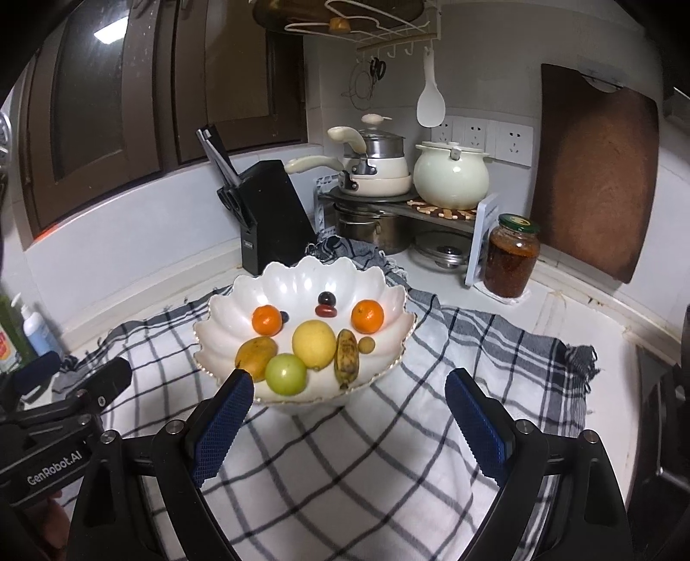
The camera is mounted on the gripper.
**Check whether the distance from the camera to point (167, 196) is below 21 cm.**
no

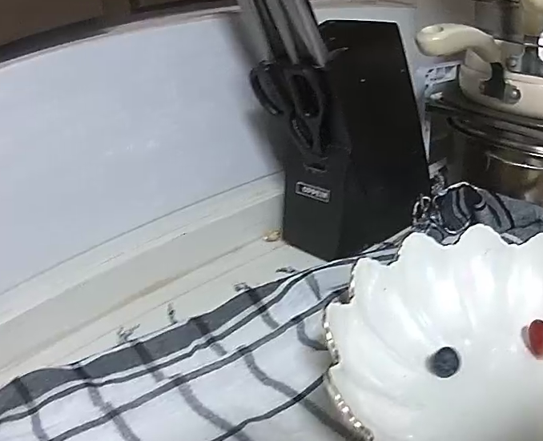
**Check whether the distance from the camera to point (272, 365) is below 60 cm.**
yes

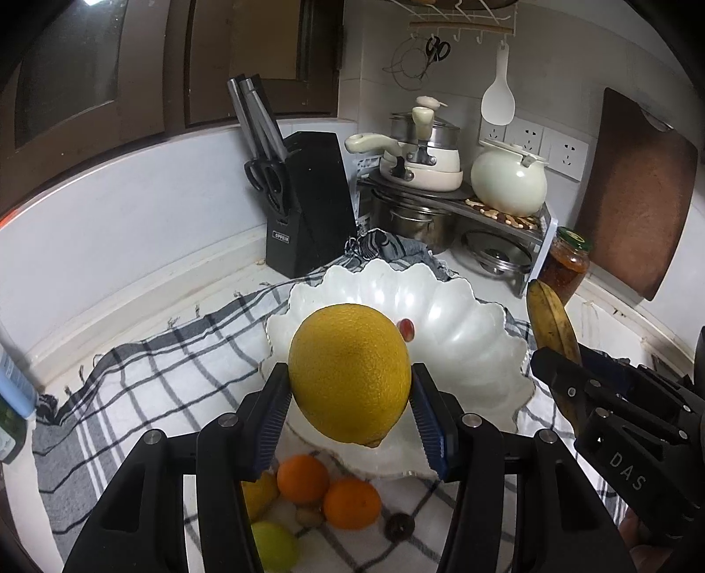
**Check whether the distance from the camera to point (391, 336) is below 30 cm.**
yes

